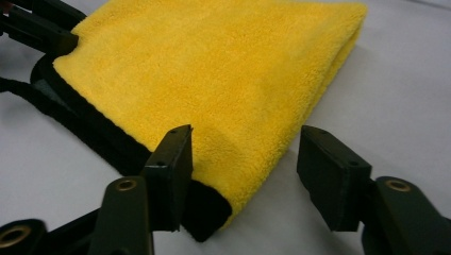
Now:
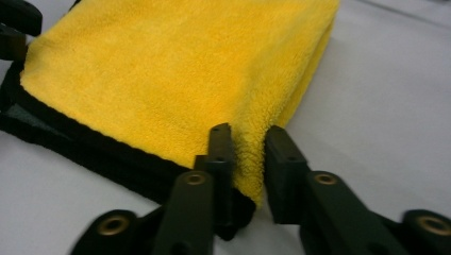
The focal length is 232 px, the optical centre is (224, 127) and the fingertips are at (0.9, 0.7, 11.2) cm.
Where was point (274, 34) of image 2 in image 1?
[292, 41]
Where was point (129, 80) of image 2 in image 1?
[142, 68]
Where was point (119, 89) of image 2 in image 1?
[131, 76]
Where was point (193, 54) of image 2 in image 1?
[206, 50]
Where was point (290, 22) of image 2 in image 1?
[310, 31]
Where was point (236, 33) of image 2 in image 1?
[253, 32]
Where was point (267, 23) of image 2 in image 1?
[287, 28]
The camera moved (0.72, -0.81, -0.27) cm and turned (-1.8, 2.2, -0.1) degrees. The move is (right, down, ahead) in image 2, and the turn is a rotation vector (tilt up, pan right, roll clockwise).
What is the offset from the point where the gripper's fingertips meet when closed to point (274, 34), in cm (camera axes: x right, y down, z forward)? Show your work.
Match in image 1: (292, 41)
Lens distortion: small
With the camera's turn undone = (292, 41) rotated by (1.8, -2.2, 0.1) degrees = (283, 34)
Disparity in x = 283 - 274 = 9 px, too small to triangulate
Depth ≈ 13.3 cm
Right of the camera = (x - centre x) * depth / focal length = (274 - 224) * 13.3 / 232 = 2.9 cm
Down from the camera = (y - centre y) * depth / focal length = (34 - 127) * 13.3 / 232 = -5.3 cm
From the fingertips = (right, down, depth) - fingertips = (2.9, -5.3, 13.3) - (0.9, 0.7, 11.2) = (2.0, -6.0, 2.1) cm
Between the fingers? no
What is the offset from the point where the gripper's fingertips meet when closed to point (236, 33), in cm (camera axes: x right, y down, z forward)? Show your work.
Match in image 1: (253, 32)
Lens distortion: small
With the camera's turn undone = (253, 32) rotated by (1.8, -2.2, 0.1) degrees = (244, 24)
Disparity in y = 24 - 33 = -9 px, too small to triangulate
Depth ≈ 14.5 cm
Right of the camera = (x - centre x) * depth / focal length = (236 - 224) * 14.5 / 232 = 0.8 cm
Down from the camera = (y - centre y) * depth / focal length = (33 - 127) * 14.5 / 232 = -5.9 cm
From the fingertips = (right, down, depth) - fingertips = (0.8, -5.9, 14.5) - (0.9, 0.7, 11.2) = (-0.1, -6.6, 3.3) cm
Between the fingers? no
